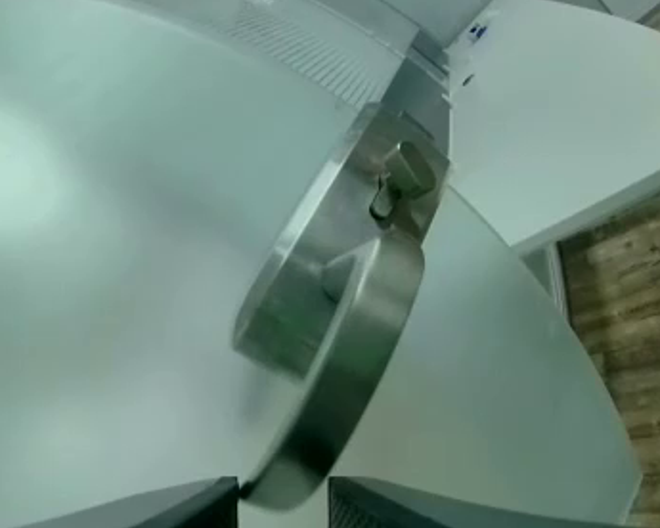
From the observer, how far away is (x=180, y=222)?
1.117 feet

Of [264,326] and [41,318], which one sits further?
[41,318]

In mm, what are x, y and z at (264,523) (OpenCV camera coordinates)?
(-61, 276, 223)

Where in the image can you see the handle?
(335, 318)

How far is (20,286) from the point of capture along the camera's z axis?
203mm

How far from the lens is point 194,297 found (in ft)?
1.011

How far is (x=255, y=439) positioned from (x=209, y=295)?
0.177 meters

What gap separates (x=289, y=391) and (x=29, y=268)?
33.5cm

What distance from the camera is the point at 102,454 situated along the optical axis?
181 millimetres

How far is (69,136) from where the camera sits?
304 mm

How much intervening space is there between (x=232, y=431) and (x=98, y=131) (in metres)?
0.441

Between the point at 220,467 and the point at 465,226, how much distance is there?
0.570m

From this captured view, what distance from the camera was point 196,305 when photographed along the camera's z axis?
0.305 meters

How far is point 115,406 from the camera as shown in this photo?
0.688 ft

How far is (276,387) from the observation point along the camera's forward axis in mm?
312

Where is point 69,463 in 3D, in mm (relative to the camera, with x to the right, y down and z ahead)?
(-244, 177, 159)

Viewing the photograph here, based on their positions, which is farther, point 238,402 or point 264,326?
point 238,402

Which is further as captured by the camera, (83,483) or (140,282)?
(140,282)
